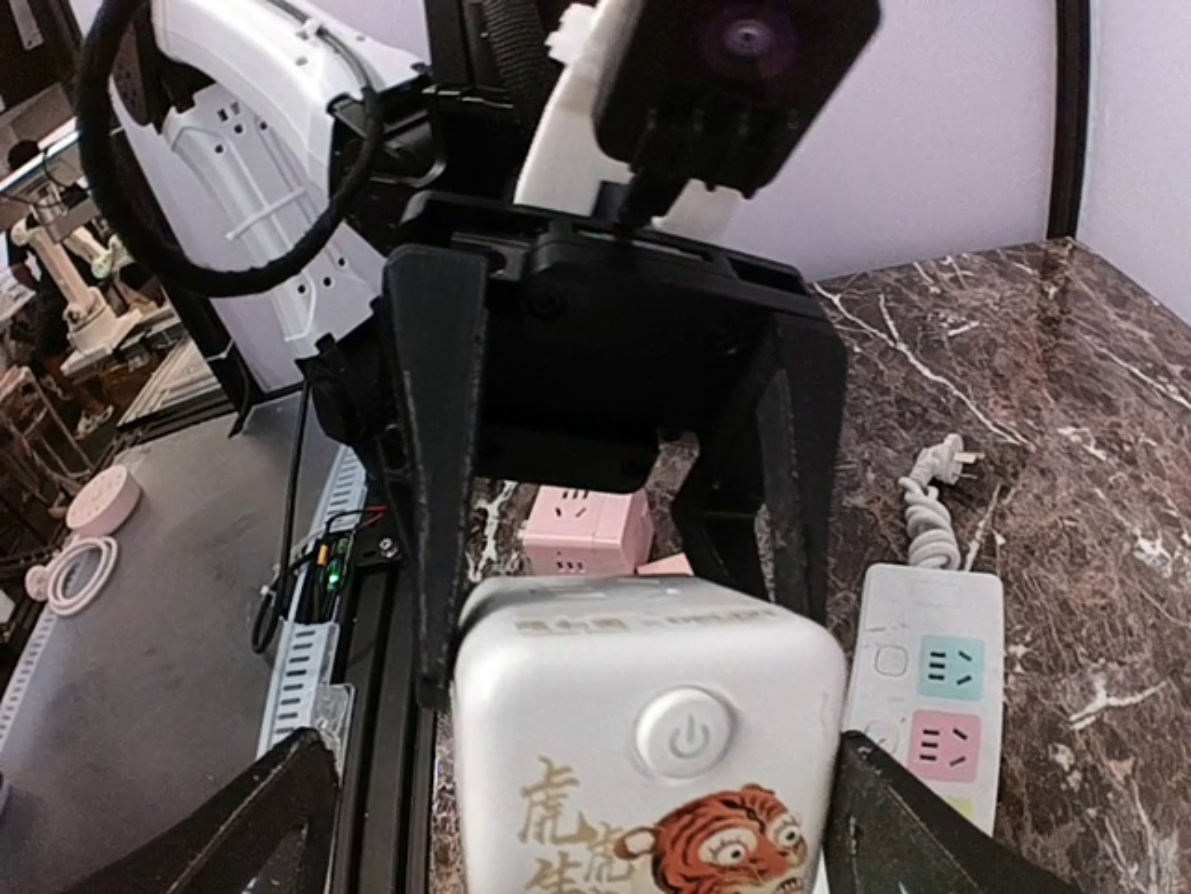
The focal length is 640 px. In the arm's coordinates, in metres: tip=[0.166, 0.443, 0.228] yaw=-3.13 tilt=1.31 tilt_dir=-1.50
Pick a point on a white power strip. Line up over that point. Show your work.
White power strip: pixel (927, 665)
Where the gripper would land: (580, 773)
Offset right in the image ≈ 0.130 m
Offset up in the image ≈ 0.096 m
Image right, in the arm's axes = (cos(yaw), sin(yaw)) = (cos(-3.13), sin(-3.13)) = (-1.000, -0.012)
Image up, in the arm's axes = (-sin(yaw), cos(yaw)) = (0.012, -1.000)
Move = offset right × image right + offset up × image up = 0.130 × (-1.000, -0.012) + 0.096 × (0.012, -1.000) = (-0.129, -0.098) m
Goal = tip + move = (0.166, 0.443) + (-0.129, -0.098) = (0.037, 0.345) m
Distance to move = √((-0.129)² + (-0.098)²) = 0.162 m
Lined up before the move (within 0.02 m)? 0.162 ≥ 0.02, so no
